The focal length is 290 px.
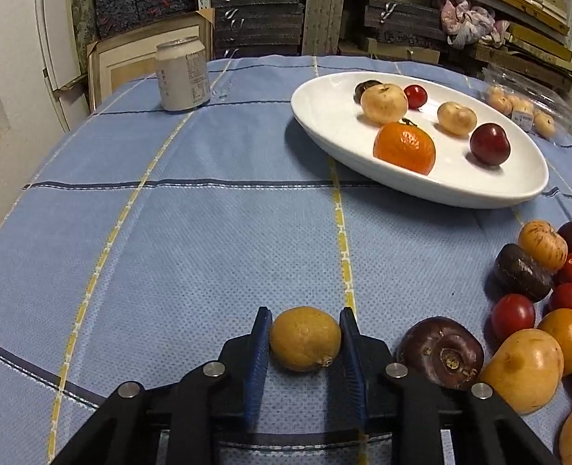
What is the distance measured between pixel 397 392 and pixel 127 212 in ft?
0.69

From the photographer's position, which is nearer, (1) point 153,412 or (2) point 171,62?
(1) point 153,412

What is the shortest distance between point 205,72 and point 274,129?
0.448 ft

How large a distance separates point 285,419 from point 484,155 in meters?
0.26

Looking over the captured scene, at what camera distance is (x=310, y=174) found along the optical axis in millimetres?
217

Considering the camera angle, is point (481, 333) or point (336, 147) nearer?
point (481, 333)

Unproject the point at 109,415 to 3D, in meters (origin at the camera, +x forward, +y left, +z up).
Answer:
(0.055, 0.049, -0.048)

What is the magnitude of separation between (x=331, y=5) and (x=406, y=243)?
1270 mm

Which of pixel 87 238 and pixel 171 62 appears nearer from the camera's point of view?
pixel 87 238

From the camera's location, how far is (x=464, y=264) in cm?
15.6

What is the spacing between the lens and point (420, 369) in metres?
0.10

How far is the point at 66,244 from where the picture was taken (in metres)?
0.17

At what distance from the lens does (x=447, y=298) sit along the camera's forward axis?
0.461 feet

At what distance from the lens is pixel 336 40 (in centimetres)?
107.0

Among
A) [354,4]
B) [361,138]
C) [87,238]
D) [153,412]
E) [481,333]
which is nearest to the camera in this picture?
[153,412]

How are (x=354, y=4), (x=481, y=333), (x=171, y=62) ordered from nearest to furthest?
1. (x=481, y=333)
2. (x=171, y=62)
3. (x=354, y=4)

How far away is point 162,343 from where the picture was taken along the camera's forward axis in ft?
0.42

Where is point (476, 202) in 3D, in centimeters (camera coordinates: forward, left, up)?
(15.4, -12.2, 2.1)

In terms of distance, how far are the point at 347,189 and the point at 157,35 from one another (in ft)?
4.13

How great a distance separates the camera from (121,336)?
13.0 centimetres

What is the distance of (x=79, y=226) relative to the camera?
0.606ft

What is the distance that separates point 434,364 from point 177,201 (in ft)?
0.63

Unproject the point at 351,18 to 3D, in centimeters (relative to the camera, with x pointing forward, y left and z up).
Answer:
(113.7, -30.6, 109.6)
